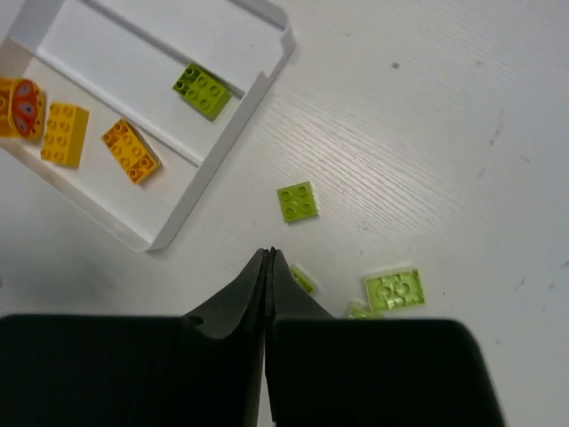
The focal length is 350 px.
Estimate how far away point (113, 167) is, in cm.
37.5
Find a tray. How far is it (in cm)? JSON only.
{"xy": [109, 57], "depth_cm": 37.8}
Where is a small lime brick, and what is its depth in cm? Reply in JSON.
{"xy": [297, 200], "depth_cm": 32.2}
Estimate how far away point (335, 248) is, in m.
0.334
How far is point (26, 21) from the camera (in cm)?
37.3
